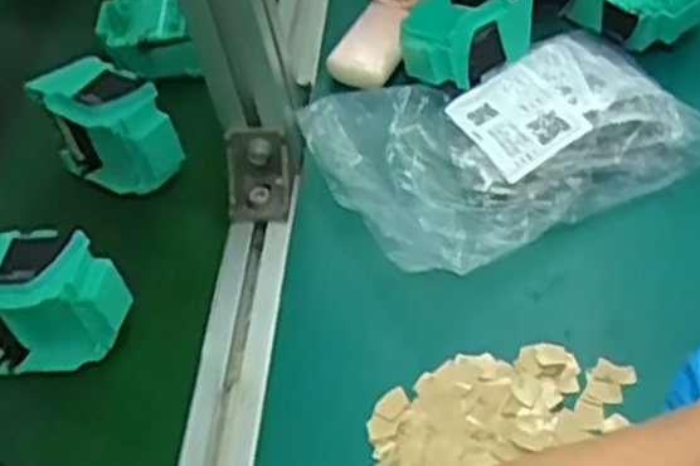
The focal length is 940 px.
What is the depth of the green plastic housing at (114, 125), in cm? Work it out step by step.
Edge pixels: (77, 59), (144, 194)
Physical span ~ 9.1 cm
Span in pixels = sqrt((144 - 77)**2 + (194 - 59)**2) = 151 px
Depth = focal length * physical span / span in pixels = 940 * 9.1 / 151 = 56.6 cm
